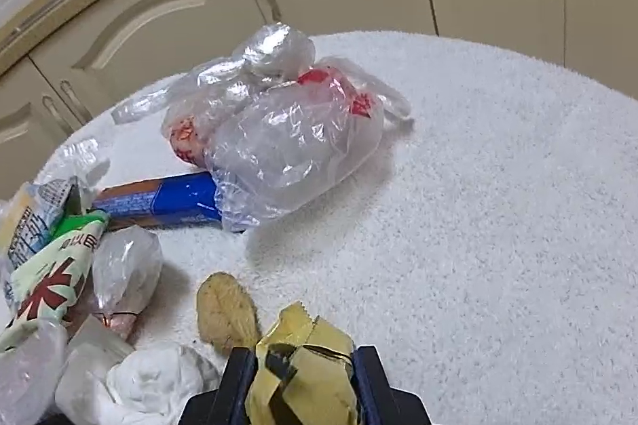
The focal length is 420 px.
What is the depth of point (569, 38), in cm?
58.1
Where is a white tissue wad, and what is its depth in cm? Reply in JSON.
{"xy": [153, 389], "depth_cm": 12.5}
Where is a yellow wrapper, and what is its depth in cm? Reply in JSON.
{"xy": [309, 417], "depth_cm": 9.0}
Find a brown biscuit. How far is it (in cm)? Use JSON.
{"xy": [228, 312], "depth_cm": 13.8}
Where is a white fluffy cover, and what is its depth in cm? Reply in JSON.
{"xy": [581, 281], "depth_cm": 11.4}
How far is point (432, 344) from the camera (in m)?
0.12
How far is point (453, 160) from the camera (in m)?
0.16
